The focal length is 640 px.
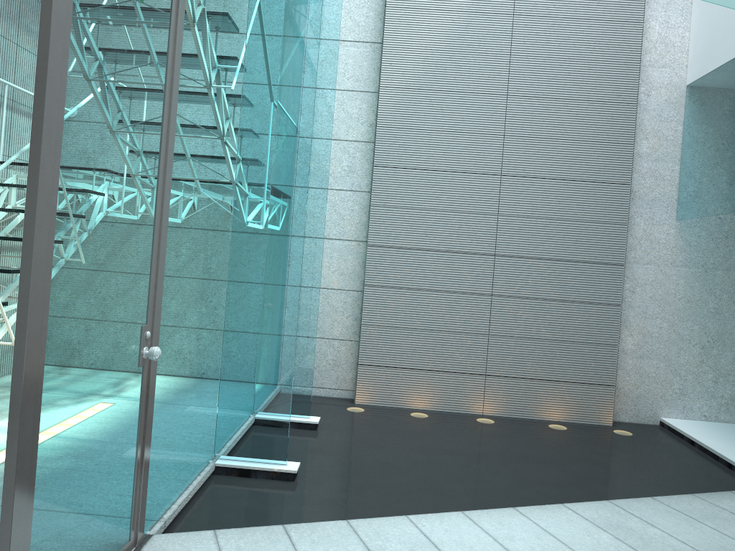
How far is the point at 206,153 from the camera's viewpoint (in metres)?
2.75

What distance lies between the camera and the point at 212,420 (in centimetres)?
320

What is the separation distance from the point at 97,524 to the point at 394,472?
183 cm

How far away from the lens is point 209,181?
2824mm

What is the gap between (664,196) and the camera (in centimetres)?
506

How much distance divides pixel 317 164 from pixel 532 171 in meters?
1.76

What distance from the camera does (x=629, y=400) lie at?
506 cm

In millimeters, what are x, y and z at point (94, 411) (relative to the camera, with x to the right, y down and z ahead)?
(-803, 465, 1871)

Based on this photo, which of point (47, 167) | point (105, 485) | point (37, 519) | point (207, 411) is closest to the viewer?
point (47, 167)

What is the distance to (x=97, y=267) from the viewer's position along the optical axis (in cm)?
182

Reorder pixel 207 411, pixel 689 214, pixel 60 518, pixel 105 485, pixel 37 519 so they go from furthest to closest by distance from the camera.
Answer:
1. pixel 689 214
2. pixel 207 411
3. pixel 105 485
4. pixel 60 518
5. pixel 37 519

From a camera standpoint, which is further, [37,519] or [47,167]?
[37,519]

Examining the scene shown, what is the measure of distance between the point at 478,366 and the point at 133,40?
3.69 metres

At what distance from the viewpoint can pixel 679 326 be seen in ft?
16.6

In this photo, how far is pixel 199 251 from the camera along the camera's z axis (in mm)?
2757

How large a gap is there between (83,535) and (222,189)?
1.64 meters

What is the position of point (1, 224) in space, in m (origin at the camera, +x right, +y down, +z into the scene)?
(-2.62, -0.21, 4.56)

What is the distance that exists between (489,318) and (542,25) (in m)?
2.31

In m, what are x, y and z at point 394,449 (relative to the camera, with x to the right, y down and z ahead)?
(0.16, 1.19, 3.87)

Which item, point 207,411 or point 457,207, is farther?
point 457,207

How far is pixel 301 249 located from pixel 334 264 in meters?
1.89

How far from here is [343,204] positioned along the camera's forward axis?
5.15 meters

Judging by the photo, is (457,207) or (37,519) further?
(457,207)
